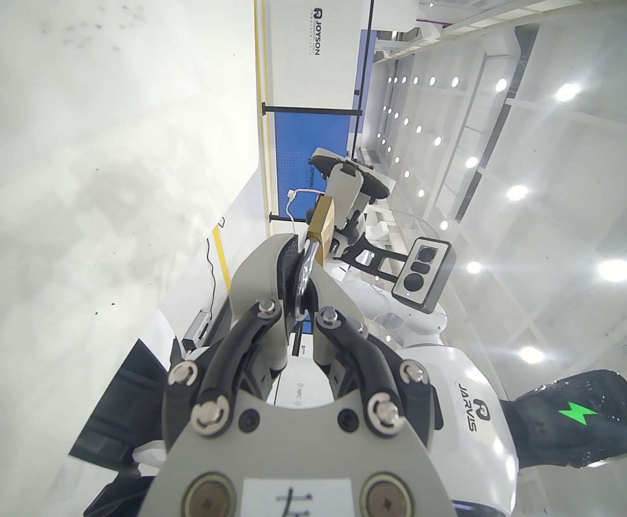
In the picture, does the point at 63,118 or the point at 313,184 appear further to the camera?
the point at 313,184

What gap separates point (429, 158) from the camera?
7508 millimetres

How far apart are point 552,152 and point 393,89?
19.003 ft

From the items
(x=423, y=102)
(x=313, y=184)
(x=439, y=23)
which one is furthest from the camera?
(x=423, y=102)

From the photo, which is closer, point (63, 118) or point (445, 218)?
point (63, 118)

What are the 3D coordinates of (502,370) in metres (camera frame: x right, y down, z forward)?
(4.746, 2.627, 5.326)

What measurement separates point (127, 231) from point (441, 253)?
1.053 feet

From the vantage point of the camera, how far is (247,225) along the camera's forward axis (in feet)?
9.881

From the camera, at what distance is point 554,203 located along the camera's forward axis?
14.878 ft

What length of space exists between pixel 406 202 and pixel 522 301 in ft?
15.186

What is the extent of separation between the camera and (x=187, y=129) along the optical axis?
326 millimetres

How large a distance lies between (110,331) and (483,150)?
8068 mm

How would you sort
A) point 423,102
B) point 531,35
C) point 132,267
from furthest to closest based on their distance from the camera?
point 423,102 > point 531,35 > point 132,267

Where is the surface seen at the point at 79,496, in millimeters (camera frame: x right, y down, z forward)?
(-620, 649, 547)

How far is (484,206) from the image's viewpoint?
6.001 m

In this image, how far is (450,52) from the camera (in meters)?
6.420

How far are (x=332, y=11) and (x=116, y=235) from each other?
3.259 metres

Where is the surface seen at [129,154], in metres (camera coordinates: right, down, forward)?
(-0.181, -0.110, 0.233)

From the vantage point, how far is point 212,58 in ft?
1.178

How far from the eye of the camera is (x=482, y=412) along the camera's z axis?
1.212ft

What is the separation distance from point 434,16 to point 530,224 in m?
5.689

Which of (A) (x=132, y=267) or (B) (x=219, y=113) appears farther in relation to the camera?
(B) (x=219, y=113)

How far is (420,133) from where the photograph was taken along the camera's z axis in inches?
305.29
